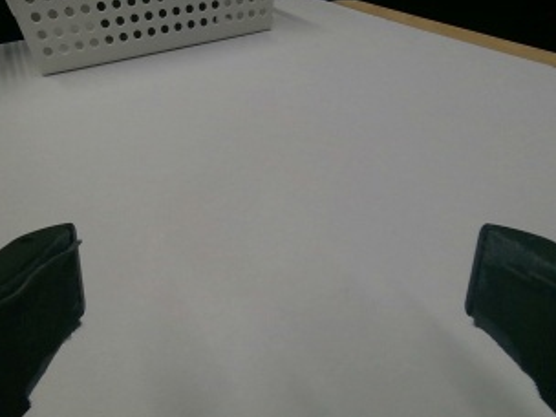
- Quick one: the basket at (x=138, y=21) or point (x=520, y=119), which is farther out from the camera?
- The basket at (x=138, y=21).
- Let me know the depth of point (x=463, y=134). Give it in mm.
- About 287mm.
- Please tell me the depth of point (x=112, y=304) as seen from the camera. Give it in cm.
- About 17.1cm.
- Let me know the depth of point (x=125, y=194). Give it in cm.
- About 23.2cm.
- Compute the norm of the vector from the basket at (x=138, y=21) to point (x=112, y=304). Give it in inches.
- About 12.9in.
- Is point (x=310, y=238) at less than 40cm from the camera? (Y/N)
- Y.
